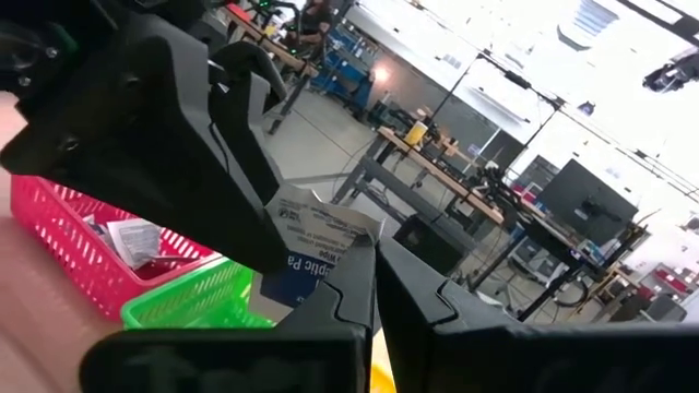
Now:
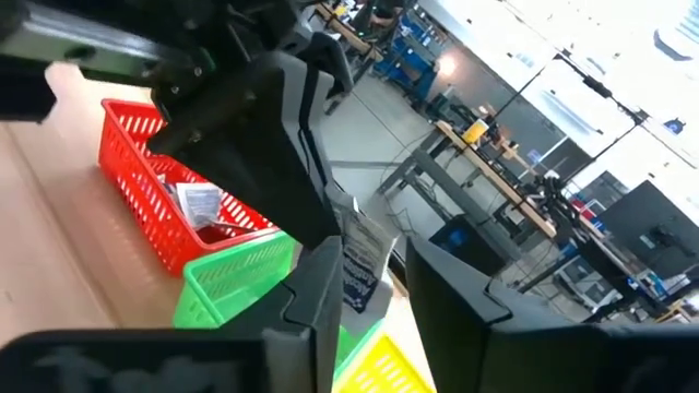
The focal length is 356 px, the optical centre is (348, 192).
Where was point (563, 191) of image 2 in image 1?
[503, 179]
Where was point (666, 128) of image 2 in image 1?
[581, 110]
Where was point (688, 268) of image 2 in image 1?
[618, 232]
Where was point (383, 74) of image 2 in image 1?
[321, 88]
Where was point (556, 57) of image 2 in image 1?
[478, 56]
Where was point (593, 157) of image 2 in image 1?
[525, 144]
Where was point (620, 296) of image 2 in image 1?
[567, 267]
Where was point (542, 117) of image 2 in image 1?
[475, 113]
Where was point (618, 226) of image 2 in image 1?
[555, 204]
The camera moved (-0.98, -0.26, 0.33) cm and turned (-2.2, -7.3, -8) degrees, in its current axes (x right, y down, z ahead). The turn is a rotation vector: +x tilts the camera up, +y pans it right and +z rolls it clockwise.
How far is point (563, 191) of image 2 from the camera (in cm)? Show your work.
In image 1: (503, 179)
Lens distortion: small
With the camera's turn undone = (503, 179) rotated by (2.2, 7.3, 8) degrees = (562, 190)
Disparity in x = 562 - 563 = -1 px, too small to triangulate
Depth by eye ~ 311.7 cm
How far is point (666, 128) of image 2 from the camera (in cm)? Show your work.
In image 1: (581, 110)
Lens distortion: small
With the camera's turn undone = (581, 110) rotated by (2.2, 7.3, 8) degrees = (666, 127)
Disparity in y = 127 - 128 = -1 px, too small to triangulate
Depth by eye ~ 329.8 cm
